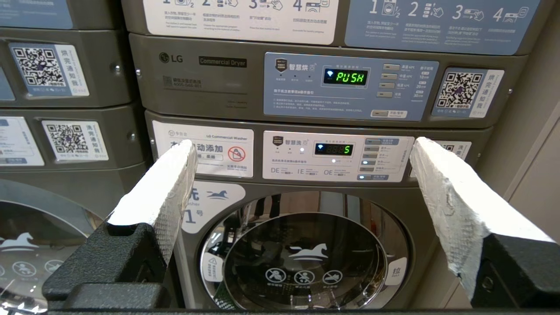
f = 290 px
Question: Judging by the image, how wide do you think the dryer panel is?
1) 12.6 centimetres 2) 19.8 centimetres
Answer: 1) 12.6 centimetres

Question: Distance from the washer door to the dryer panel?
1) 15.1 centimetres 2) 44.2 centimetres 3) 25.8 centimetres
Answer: 2) 44.2 centimetres

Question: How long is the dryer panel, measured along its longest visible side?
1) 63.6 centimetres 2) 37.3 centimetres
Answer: 1) 63.6 centimetres

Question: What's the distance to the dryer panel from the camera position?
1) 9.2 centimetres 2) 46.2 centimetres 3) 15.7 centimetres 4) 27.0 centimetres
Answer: 2) 46.2 centimetres

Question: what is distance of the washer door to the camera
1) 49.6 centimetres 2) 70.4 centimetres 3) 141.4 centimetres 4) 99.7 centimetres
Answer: 2) 70.4 centimetres

